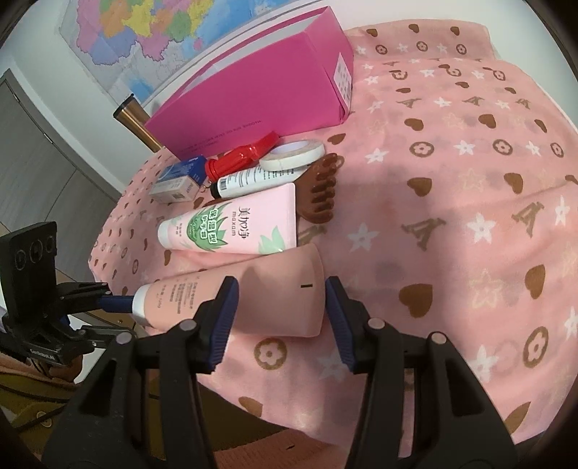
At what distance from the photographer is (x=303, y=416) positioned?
0.09 meters

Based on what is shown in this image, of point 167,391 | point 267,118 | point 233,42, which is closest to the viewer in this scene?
point 167,391

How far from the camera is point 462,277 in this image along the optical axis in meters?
0.09

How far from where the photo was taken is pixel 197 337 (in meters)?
0.07

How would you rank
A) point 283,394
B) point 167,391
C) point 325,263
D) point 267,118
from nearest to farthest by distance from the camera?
point 167,391
point 283,394
point 325,263
point 267,118

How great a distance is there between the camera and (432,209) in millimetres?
114

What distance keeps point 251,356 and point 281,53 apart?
0.23m

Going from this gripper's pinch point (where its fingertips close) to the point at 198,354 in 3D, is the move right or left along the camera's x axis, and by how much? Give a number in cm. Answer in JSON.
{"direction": "left", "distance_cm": 3.0}

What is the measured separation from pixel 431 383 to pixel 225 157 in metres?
0.24

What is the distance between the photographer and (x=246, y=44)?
32.9cm

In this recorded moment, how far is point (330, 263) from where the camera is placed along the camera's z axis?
131mm

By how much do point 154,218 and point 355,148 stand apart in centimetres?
28.9

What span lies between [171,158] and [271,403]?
18.74 inches

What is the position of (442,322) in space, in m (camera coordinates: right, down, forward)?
(0.080, 0.047, 0.080)

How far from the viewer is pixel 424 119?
15.5 cm

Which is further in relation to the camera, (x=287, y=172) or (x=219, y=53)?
(x=219, y=53)

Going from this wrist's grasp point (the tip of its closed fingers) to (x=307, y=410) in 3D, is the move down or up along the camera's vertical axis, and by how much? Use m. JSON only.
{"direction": "down", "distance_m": 0.061}

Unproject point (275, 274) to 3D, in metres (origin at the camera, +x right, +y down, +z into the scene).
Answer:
(-0.003, 0.029, 0.131)

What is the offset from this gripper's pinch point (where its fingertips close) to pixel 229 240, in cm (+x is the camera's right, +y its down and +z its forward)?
(-4.0, -2.6, 3.6)

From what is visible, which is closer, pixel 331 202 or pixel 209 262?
pixel 331 202

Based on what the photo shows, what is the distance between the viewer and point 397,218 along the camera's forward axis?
124 mm

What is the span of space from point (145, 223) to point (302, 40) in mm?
329

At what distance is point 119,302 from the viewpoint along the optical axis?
166mm

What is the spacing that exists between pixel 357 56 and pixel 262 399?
46.9 centimetres

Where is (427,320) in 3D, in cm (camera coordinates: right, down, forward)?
(7.3, 4.7, 8.5)

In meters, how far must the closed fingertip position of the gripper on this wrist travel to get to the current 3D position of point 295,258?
0.02

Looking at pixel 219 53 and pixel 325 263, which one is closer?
pixel 325 263
